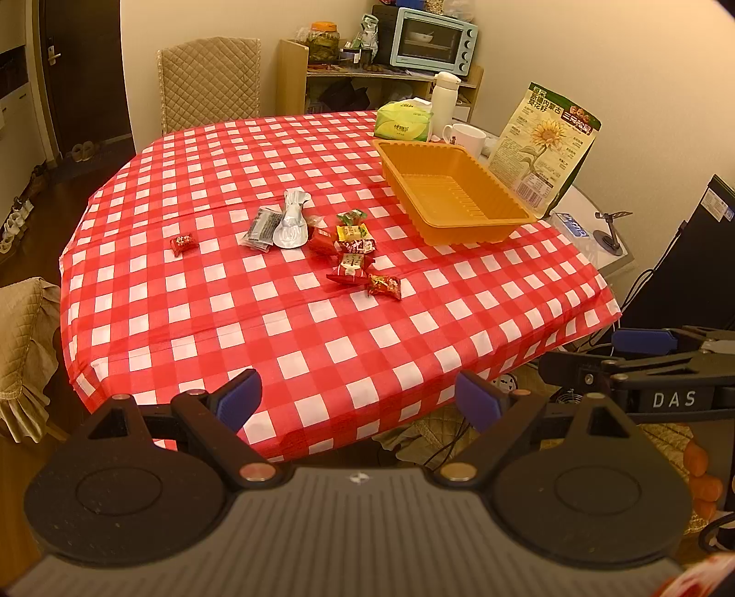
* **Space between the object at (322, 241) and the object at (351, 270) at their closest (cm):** 2.5 cm
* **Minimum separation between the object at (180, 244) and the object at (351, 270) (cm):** 19.6 cm
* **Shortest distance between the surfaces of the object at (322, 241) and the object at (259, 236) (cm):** 5.1 cm
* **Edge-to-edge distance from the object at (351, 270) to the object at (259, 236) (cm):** 9.7 cm
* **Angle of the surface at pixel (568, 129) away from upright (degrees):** 19 deg
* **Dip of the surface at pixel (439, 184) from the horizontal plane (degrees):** 2 deg
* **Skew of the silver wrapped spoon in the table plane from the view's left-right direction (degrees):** 84 deg
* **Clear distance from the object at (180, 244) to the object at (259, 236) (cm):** 6.3 cm
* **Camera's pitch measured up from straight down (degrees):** 42 deg
